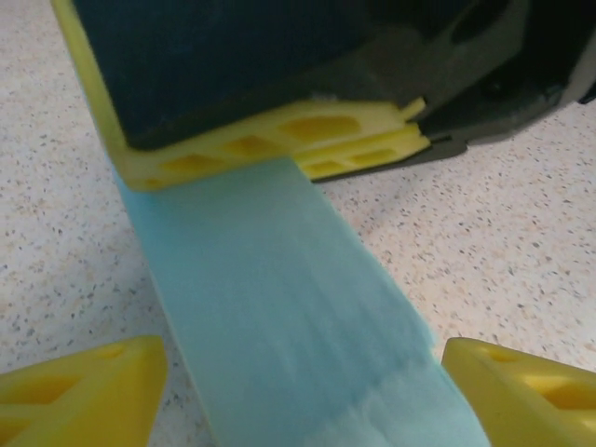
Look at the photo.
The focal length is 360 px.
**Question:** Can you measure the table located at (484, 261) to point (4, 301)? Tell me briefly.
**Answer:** Just about 25.6 cm.

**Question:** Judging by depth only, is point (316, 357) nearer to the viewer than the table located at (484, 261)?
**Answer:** yes

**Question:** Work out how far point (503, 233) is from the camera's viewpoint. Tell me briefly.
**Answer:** Roughly 21.9 cm from the viewpoint.

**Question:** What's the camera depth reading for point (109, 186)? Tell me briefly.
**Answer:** Point (109, 186) sits about 22.9 cm away.

